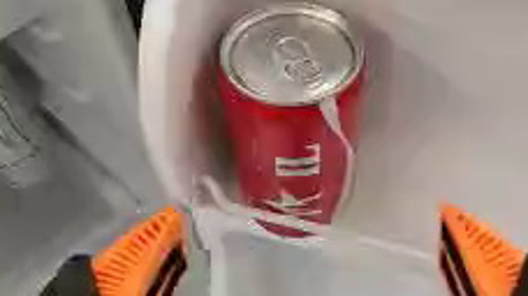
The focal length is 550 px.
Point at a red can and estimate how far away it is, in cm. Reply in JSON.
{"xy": [292, 123], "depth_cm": 20.1}
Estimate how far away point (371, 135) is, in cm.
25.7
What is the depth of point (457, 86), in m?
0.23
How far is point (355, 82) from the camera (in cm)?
20.7
